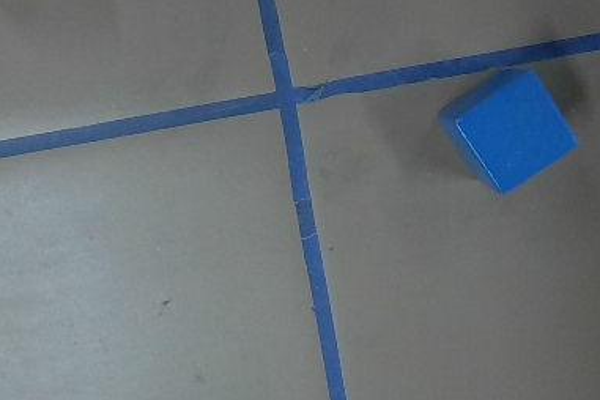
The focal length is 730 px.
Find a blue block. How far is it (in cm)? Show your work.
Position in the image: (509, 128)
Edges: (481, 86), (537, 172)
Apparent size = sqrt((537 - 481)**2 + (172 - 86)**2) = 103 px
True size ~ 5.5 cm
Depth = focal length * true size / apparent size = 730 * 5.5 / 103 = 39.0 cm
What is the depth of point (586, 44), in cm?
42.8
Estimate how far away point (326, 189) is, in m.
0.438
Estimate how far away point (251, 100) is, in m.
0.429
